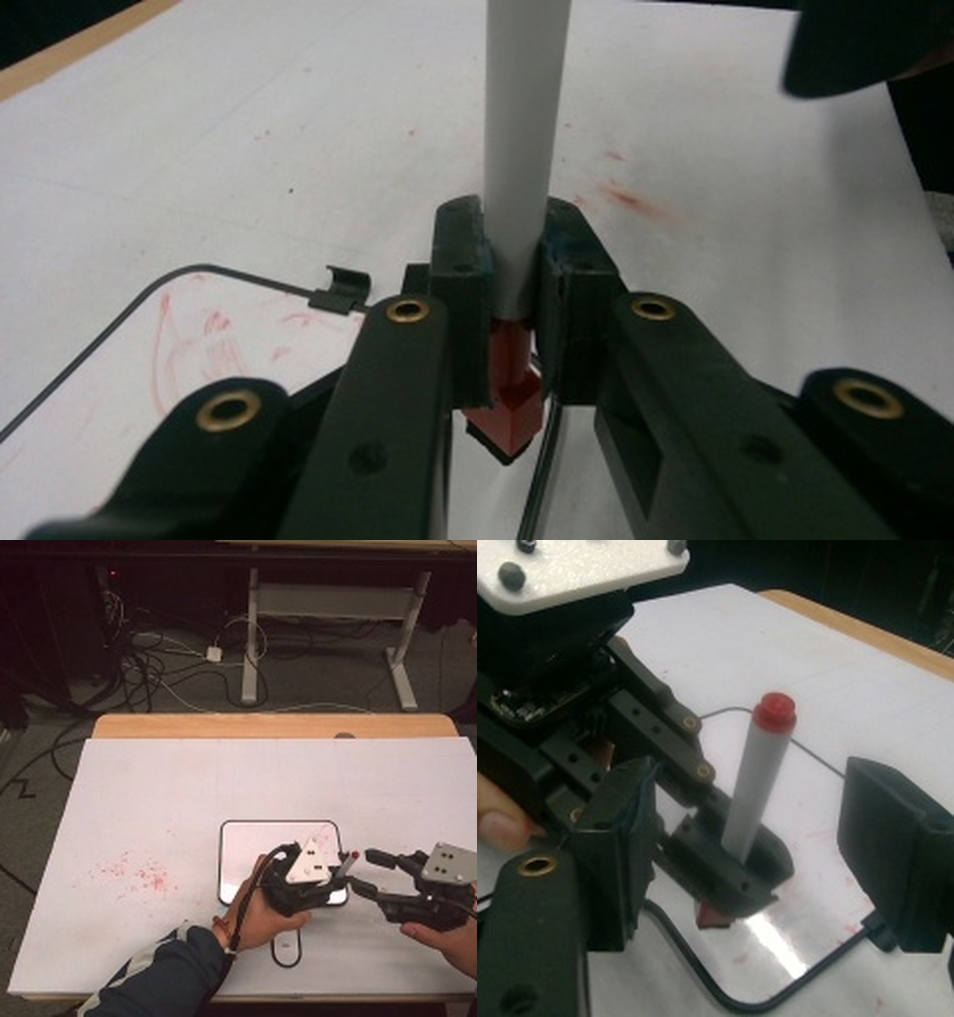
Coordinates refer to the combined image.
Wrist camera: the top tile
I need to know: is the black clip at x=340, y=291 nearer the camera than the white barrel at x=522, y=135 is? No
i need the depth for the point at x=621, y=244
Answer in inches. Just the number. 11.6
Determine whether the point at x=493, y=204 is located at a distance greater than 4.8 inches from the camera. No
Which has the larger distance to the camera, the point at x=406, y=312 or the point at x=586, y=505? point at x=586, y=505
